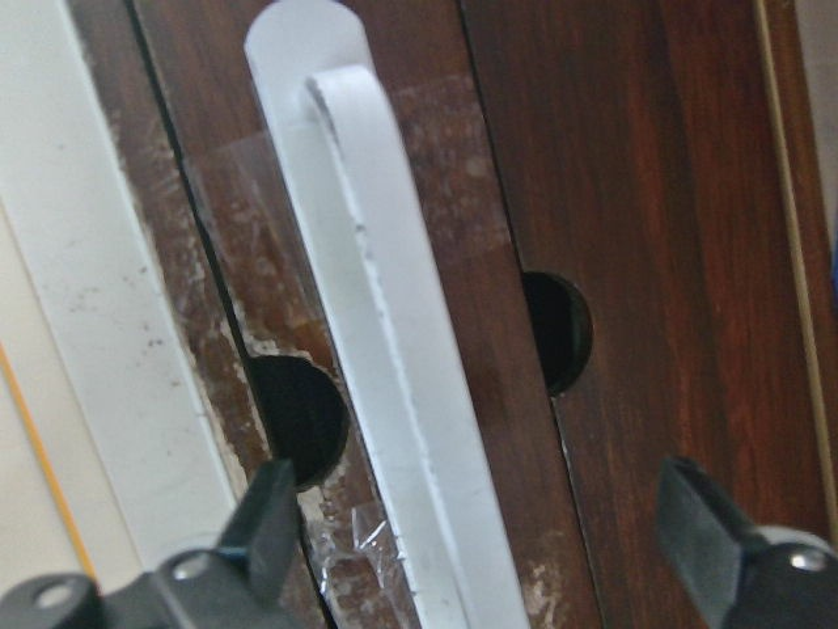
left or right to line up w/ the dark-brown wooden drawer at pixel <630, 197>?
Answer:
right
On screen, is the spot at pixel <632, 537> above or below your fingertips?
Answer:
below
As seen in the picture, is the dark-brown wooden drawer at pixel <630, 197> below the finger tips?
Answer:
no
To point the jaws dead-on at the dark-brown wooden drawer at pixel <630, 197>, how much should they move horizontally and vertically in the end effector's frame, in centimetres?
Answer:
4.8 centimetres to the right; 6.6 centimetres up
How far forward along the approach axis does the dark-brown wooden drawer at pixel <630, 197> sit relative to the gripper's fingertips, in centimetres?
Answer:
about 4.1 centimetres
